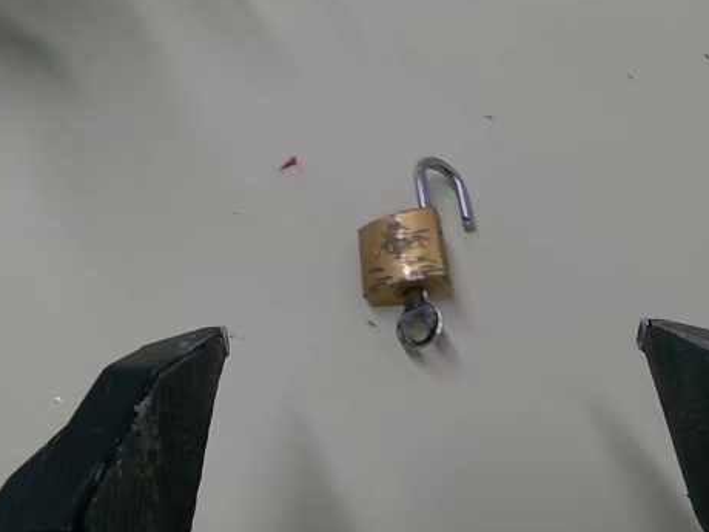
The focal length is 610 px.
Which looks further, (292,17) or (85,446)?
(292,17)

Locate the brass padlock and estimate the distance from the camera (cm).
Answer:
(399, 255), 16.0 cm

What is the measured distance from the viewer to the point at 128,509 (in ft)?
0.213

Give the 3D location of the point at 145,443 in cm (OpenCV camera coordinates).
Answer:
(-2.4, 2.0, 7.0)

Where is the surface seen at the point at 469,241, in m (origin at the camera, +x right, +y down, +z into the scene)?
(0.033, -0.007, 0.174)

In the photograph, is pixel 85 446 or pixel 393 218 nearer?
pixel 85 446

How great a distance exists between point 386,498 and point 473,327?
0.051 metres

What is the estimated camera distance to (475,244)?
0.568 feet

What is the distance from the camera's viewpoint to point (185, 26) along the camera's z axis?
235 millimetres

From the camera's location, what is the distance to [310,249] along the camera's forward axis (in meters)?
0.175

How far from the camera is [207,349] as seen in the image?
0.306 ft

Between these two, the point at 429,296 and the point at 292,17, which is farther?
the point at 292,17

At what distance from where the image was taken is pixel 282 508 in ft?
0.423

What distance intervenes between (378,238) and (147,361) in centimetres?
9.4

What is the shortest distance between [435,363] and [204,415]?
75 millimetres

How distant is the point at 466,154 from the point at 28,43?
16.9 centimetres

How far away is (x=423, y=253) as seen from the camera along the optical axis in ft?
0.522

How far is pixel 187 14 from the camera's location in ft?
0.785
